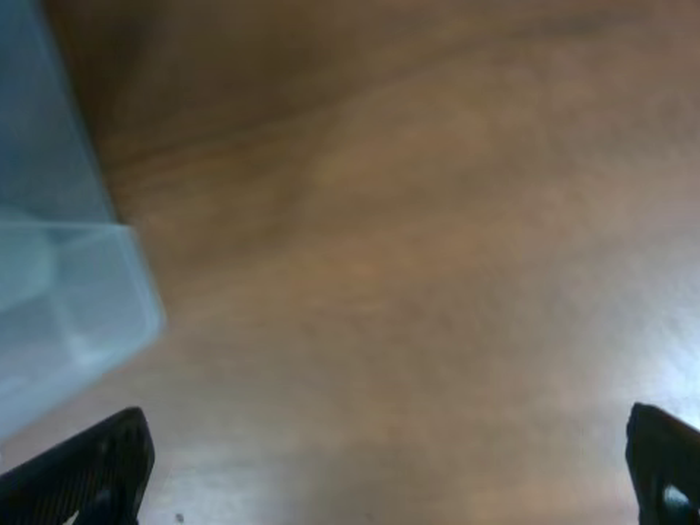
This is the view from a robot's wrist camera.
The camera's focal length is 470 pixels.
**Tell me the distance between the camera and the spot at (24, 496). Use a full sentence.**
Looking through the camera, the spot at (24, 496) is about 2.6 inches away.

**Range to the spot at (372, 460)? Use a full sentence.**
The spot at (372, 460) sits 11.1 inches from the camera.

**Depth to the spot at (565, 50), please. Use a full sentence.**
The camera sees the spot at (565, 50) at a depth of 8.8 inches.

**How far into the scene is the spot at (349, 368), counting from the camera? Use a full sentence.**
In this image, the depth of the spot at (349, 368) is roughly 10.9 inches.

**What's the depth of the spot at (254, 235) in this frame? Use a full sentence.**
The camera sees the spot at (254, 235) at a depth of 11.0 inches.

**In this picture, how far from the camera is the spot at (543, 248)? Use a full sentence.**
The estimated depth of the spot at (543, 248) from the camera is 9.4 inches.

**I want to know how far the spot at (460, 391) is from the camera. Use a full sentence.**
Measured from the camera, the spot at (460, 391) is 10.3 inches away.

